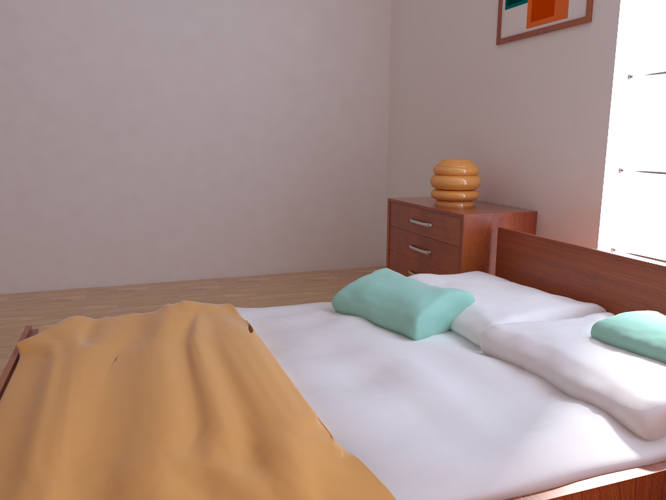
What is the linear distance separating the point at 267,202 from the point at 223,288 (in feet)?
2.33

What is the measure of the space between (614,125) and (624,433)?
4.89 feet

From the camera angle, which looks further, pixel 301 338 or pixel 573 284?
pixel 573 284

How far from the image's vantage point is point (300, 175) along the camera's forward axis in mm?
4101

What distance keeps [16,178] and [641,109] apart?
3385 mm

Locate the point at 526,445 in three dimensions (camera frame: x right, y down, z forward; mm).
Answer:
(406, 410, 1211)

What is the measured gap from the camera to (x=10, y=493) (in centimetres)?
103

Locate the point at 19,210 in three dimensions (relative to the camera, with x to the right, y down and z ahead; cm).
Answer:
(-192, -24, 353)

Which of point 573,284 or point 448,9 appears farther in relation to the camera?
point 448,9

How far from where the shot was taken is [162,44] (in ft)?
11.9

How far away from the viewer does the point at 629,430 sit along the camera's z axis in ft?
4.25

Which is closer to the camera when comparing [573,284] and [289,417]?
[289,417]

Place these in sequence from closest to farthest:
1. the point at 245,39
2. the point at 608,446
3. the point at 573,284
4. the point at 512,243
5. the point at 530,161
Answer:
the point at 608,446
the point at 573,284
the point at 512,243
the point at 530,161
the point at 245,39

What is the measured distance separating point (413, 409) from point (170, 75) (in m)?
2.99

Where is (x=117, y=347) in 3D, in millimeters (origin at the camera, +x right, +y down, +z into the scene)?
(-661, 298, 1768)

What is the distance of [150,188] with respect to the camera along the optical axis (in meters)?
3.77

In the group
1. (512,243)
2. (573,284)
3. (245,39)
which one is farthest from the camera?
(245,39)

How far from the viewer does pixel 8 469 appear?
112cm

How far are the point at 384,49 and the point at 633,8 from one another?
6.88 ft

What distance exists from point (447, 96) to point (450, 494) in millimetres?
2802

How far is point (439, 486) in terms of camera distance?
109 centimetres

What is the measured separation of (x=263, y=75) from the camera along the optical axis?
12.8ft

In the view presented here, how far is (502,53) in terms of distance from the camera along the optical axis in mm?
2957
